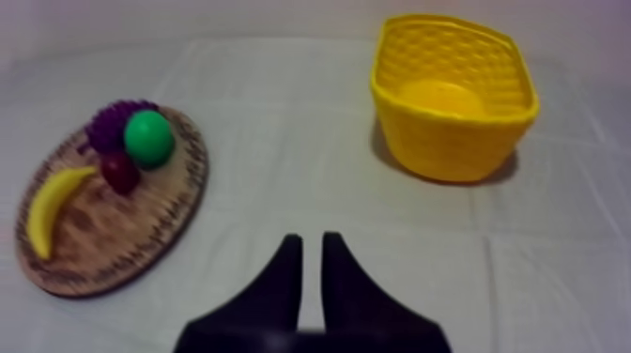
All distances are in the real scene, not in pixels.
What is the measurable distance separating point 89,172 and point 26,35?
2.025 feet

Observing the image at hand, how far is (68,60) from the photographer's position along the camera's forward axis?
0.662 m

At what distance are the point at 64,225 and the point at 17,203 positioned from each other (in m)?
0.136

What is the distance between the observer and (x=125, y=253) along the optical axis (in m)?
0.343

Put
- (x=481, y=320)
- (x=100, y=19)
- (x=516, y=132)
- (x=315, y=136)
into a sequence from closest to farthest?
(x=481, y=320) → (x=516, y=132) → (x=315, y=136) → (x=100, y=19)

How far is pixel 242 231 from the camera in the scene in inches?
14.40

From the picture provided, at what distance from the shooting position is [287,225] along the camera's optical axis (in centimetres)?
36.8

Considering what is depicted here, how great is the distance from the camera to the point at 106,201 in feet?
1.302

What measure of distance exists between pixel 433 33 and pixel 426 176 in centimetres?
21.5

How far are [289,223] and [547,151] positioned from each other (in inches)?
13.54

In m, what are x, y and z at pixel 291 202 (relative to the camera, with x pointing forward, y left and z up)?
(0.388, 0.037, -0.026)

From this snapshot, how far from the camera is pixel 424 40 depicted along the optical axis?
18.50 inches

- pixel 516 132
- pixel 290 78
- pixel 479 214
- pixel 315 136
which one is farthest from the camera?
pixel 290 78

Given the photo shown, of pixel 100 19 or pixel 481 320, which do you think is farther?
pixel 100 19

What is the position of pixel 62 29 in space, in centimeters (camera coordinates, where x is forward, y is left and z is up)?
(64.0, 61.8, 34.8)

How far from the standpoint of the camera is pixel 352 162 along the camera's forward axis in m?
0.419

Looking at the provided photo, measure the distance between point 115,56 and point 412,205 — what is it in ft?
2.138

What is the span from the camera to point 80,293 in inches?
12.05

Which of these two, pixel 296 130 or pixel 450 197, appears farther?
pixel 296 130

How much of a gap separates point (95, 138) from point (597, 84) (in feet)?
2.721

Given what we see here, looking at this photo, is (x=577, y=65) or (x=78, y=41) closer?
(x=577, y=65)

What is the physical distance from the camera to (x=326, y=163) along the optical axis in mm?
419

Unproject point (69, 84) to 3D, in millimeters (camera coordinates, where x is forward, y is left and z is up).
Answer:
(592, 524, 190)
